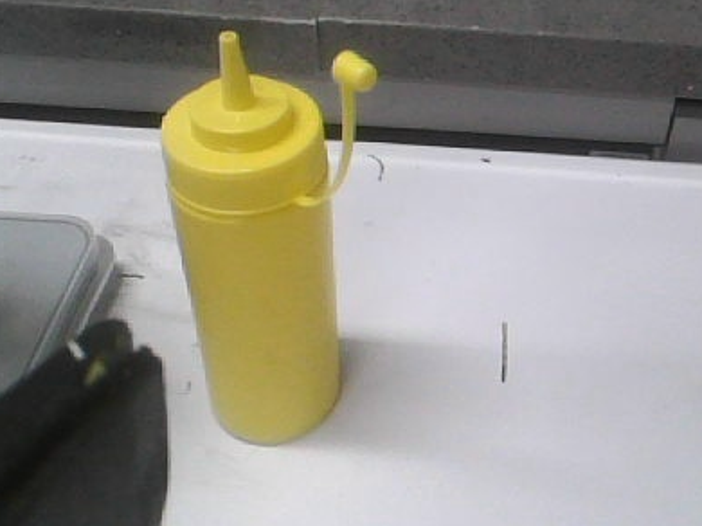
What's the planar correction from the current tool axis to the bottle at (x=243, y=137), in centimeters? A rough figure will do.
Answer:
7 to the left / 4 down
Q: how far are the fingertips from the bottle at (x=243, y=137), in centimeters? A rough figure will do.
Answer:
21
